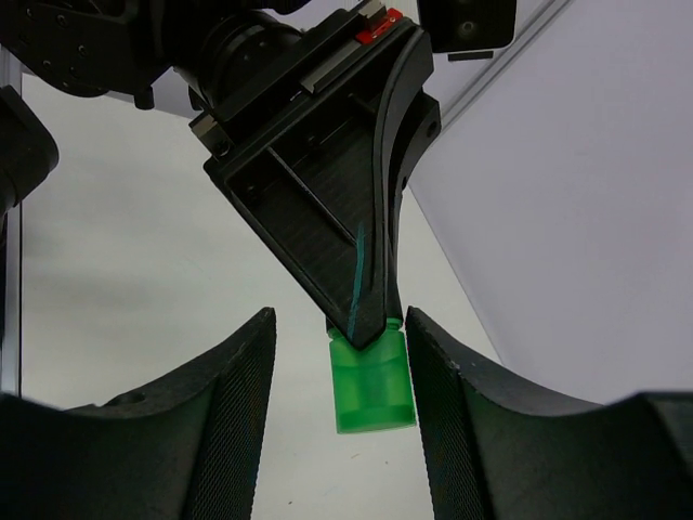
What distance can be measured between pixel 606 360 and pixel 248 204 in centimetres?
70.8

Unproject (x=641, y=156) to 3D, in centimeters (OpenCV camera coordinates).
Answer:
(46.2, -16.3, 65.4)

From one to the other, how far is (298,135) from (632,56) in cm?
74.8

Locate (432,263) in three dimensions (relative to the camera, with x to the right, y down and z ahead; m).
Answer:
(0.172, 0.004, 0.829)

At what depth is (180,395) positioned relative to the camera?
0.256ft

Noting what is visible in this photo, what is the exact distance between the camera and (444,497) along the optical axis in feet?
0.303

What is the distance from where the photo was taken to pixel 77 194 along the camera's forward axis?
0.459 metres

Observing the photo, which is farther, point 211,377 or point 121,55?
point 121,55

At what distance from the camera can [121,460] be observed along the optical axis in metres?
0.051

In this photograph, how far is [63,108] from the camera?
1.685ft

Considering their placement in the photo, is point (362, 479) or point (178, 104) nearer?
point (362, 479)

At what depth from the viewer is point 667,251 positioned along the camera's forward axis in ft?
2.046

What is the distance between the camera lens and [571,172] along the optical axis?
72.9cm

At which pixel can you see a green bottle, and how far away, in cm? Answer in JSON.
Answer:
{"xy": [371, 385], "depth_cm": 13.5}

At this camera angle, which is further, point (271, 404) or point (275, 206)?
point (271, 404)

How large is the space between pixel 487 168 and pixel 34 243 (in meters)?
0.753

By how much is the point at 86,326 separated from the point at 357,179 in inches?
13.58

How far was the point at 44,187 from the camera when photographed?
0.440 meters
